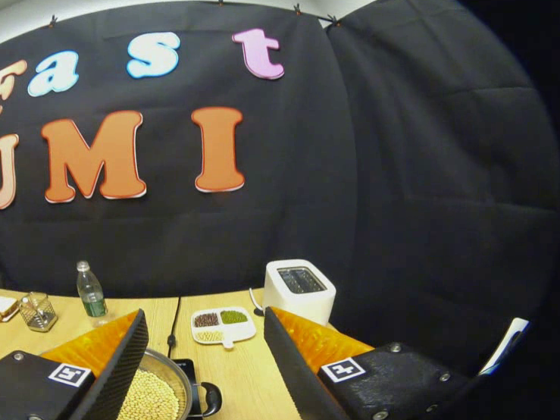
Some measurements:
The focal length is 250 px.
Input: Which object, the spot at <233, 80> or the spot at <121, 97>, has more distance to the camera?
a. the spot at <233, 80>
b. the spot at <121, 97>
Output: a. the spot at <233, 80>
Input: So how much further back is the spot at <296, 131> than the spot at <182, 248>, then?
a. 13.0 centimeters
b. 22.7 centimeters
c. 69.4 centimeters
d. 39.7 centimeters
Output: a. 13.0 centimeters
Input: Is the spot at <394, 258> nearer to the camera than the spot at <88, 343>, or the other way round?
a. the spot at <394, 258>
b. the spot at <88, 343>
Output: b. the spot at <88, 343>
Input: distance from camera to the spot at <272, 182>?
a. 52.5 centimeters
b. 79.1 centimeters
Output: b. 79.1 centimeters
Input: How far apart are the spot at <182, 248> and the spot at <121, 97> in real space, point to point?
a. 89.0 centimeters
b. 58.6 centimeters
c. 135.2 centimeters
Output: b. 58.6 centimeters
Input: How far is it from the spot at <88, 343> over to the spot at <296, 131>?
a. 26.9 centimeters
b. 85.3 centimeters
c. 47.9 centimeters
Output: b. 85.3 centimeters
